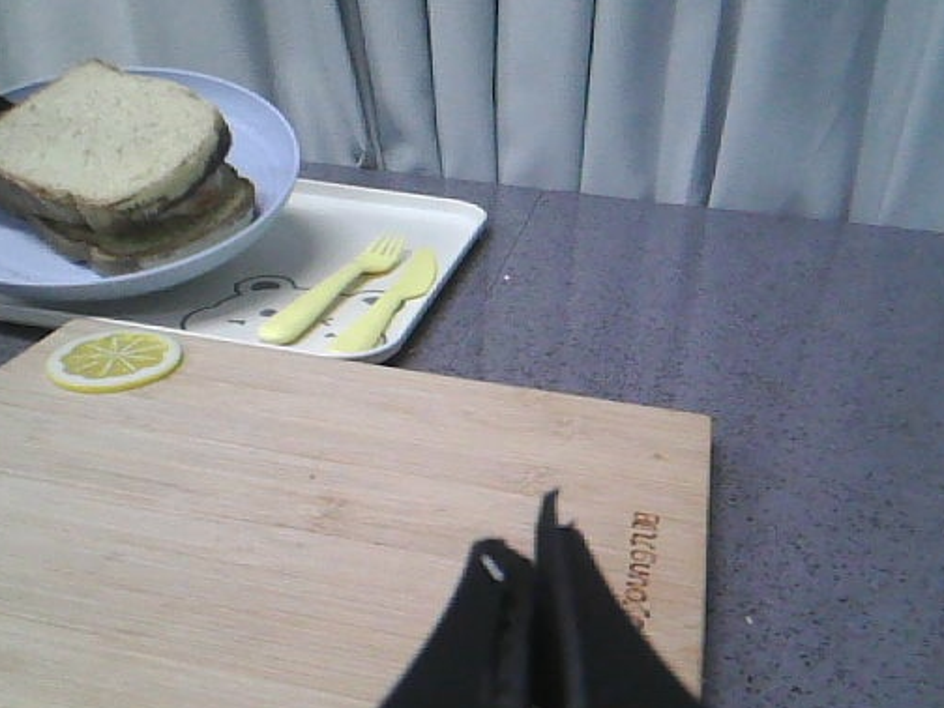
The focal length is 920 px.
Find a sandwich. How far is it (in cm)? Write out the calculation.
Pixel: (109, 160)
Opposite edges: (32, 224), (217, 110)
Span in pixels = √((217 − 32)² + (224 − 110)²) = 217 px
Physical span ≈ 12.2 cm
Distance = focal length × physical span ÷ span in pixels = 920 × 12.2 ÷ 217 = 51.7 cm
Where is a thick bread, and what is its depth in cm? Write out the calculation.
Pixel: (221, 206)
Opposite edges: (58, 251), (253, 197)
Span in pixels = √((253 − 58)² + (251 − 197)²) = 202 px
Physical span ≈ 11.2 cm
Distance = focal length × physical span ÷ span in pixels = 920 × 11.2 ÷ 202 = 51.0 cm
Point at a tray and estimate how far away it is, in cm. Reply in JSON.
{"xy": [328, 223], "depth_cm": 66.9}
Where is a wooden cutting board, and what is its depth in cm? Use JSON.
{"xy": [188, 572], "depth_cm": 32.2}
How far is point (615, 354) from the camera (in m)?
0.524
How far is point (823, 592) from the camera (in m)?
0.356
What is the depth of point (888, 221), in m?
0.753
